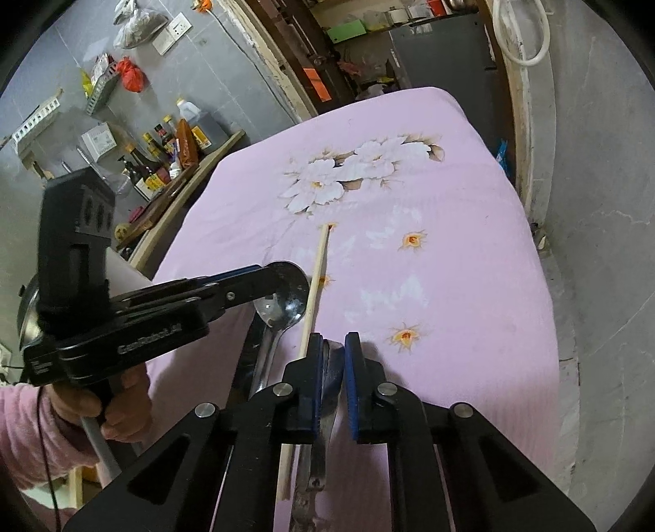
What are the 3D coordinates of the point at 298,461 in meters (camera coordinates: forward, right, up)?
(0.100, -0.015, -0.092)

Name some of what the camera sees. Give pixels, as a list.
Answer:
- flat metal handle (327, 376)

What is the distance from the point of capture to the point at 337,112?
14.31 inches

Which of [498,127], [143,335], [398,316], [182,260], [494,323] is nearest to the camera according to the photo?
[143,335]

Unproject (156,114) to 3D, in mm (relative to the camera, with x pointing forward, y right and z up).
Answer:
(672, -698, 655)

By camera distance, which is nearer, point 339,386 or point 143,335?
point 143,335

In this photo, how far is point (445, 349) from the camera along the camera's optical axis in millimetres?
109

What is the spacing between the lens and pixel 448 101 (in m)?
0.256

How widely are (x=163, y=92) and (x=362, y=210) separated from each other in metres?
0.993

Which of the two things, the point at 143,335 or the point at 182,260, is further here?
the point at 182,260

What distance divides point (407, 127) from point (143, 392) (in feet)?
1.170

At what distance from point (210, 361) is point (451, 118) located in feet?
1.145

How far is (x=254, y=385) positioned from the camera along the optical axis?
0.145 meters

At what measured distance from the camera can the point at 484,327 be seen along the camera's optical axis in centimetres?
10.5

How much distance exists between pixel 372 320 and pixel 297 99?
0.786 m

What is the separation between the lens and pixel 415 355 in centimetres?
11.5

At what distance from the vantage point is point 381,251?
16.2cm

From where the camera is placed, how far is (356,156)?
261mm
